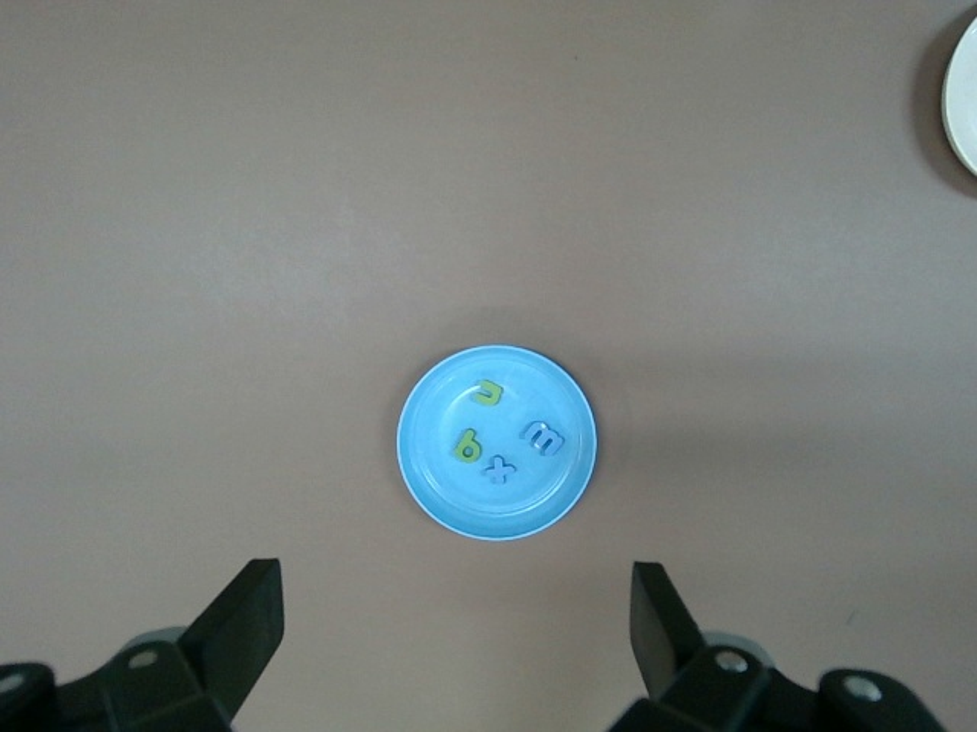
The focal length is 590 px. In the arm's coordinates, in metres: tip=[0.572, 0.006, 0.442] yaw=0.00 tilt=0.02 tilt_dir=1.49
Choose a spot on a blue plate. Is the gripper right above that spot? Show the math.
Blue plate: at (496, 433)
Where the gripper would land: (483, 403)
Gap right in the image ≈ 0.013 m
Gap up in the image ≈ -0.032 m
Image right, in the arm's axes = (cos(yaw), sin(yaw)) = (cos(0.00), sin(0.00)) = (1.000, 0.000)
Image up, in the arm's axes = (-sin(yaw), cos(yaw)) = (0.000, 1.000)
Move = gap right × image right + gap up × image up = 0.013 × (1.000, 0.000) + (-0.032) × (0.000, 1.000) = (0.013, -0.032) m
Target = tip + move = (0.572, 0.006) + (0.013, -0.032) = (0.585, -0.026) m
Length of the move = √(0.013² + (-0.032)²) = 0.035 m
Lined up (within 0.02 m)? 0.035 ≥ 0.02, so no
